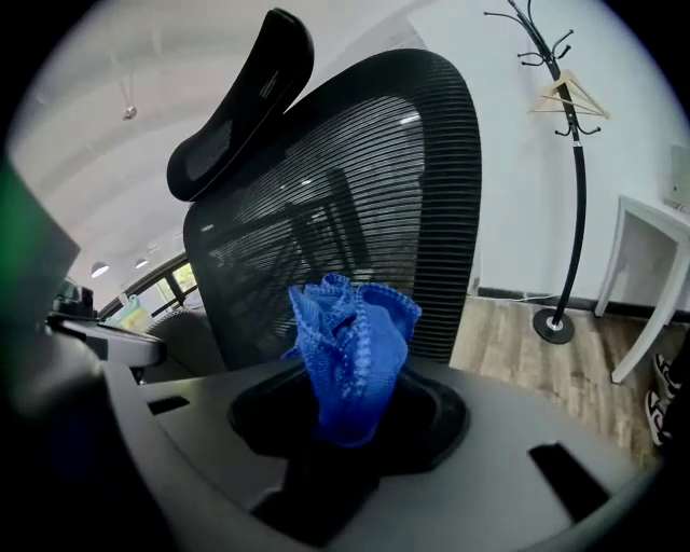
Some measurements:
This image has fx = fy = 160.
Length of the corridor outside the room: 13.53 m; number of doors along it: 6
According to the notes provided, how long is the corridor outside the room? The corridor outside the room is 13.53 m long.
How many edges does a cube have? A cube has 12 edges.
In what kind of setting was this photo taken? Indoors, in an office-like room
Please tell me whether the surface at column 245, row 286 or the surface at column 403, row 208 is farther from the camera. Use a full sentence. Out of the surface at column 245, row 286 and the surface at column 403, row 208, the one further from the camera is the surface at column 245, row 286.
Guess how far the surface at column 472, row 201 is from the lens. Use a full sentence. The surface at column 472, row 201 is at a depth of 93 millimeters.
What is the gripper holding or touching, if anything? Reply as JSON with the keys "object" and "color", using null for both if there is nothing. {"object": "crumpled cloth", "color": "blue"}
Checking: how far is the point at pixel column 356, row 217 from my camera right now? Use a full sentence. The range from the camera to the point at pixel column 356, row 217 is 141 millimeters.
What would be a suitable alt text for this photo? A gripper's wide-angle view of a crumpled fabric item, with a mesh-backed office chair behind it and a coat rack by the wall.
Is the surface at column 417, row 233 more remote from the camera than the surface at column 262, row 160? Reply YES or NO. NO
